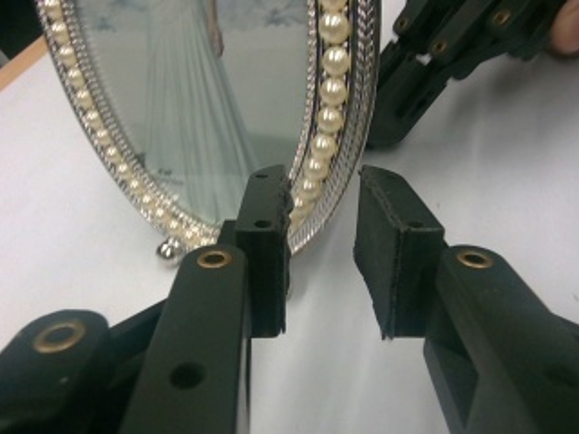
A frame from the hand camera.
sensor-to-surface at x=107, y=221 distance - 21 cm
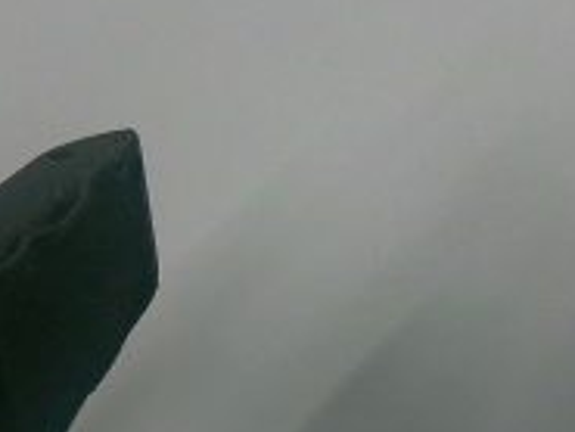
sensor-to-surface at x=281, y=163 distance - 15 cm
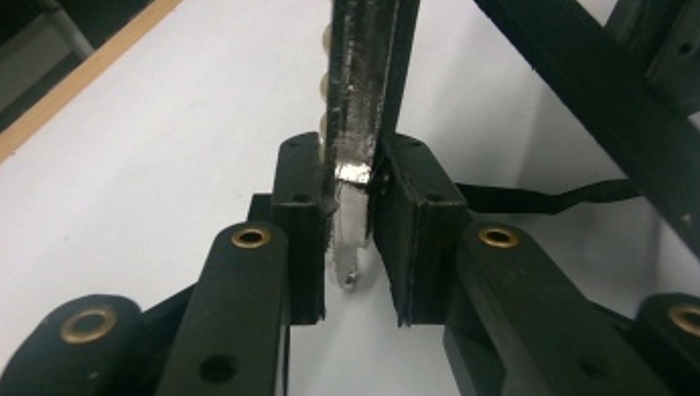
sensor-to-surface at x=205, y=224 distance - 22 cm
